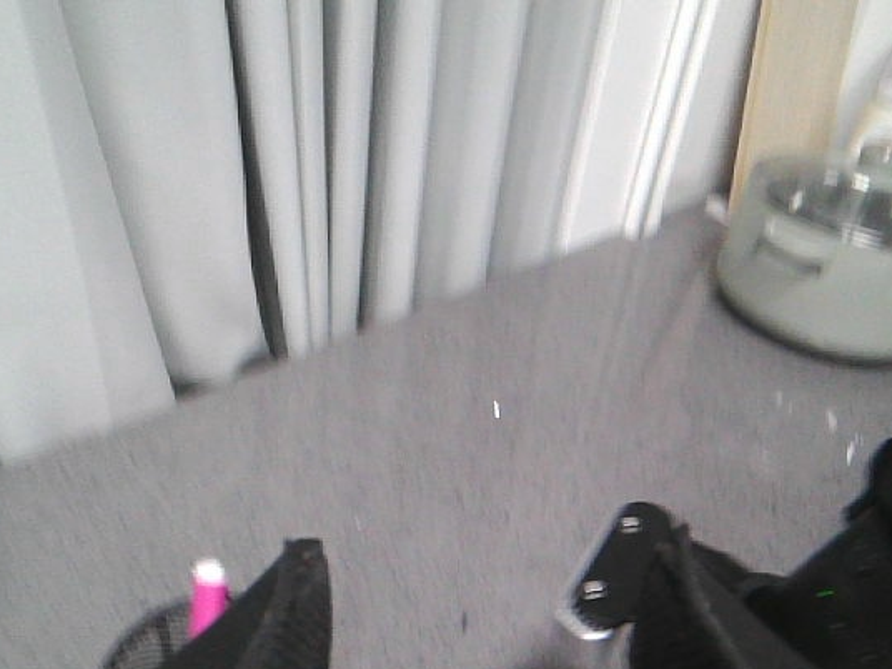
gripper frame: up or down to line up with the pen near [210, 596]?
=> Down
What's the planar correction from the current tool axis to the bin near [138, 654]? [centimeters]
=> 14.9 cm to the left, then 17.0 cm down
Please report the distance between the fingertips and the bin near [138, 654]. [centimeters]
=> 29.9 cm
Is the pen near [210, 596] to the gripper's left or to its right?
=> Left
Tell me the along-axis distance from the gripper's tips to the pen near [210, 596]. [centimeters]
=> 20.8 cm
